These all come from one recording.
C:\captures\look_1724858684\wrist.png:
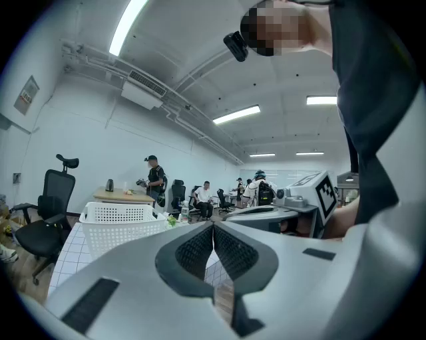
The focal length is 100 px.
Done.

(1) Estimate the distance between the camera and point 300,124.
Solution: The camera is 2.87 m from point 300,124.
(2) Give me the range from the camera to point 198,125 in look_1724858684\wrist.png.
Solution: I'd say 3.47 m.
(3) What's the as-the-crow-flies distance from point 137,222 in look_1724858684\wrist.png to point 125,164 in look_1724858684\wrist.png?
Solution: Around 2.49 m, point to point.
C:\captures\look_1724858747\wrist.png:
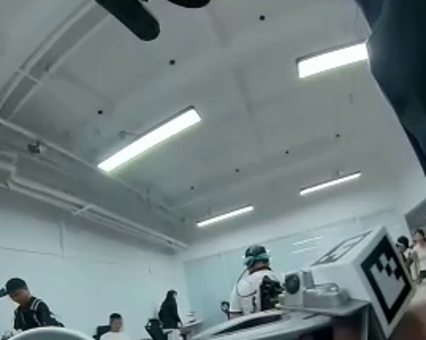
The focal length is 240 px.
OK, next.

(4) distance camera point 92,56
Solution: Point 92,56 sits about 2.31 m away.
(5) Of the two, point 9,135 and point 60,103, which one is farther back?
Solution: Point 60,103 is deeper.
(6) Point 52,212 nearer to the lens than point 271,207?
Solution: yes
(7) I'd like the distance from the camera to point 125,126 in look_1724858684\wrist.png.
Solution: Maybe 1.92 m.
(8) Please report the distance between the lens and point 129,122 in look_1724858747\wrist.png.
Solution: I'd estimate 3.15 m.
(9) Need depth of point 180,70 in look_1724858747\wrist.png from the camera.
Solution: Close to 2.84 m.
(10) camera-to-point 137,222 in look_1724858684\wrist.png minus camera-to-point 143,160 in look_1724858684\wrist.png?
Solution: -2.04 m.
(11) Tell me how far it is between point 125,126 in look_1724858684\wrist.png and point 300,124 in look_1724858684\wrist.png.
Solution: Roughly 5.66 m in a straight line.
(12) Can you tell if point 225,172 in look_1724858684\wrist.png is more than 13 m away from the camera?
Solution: no
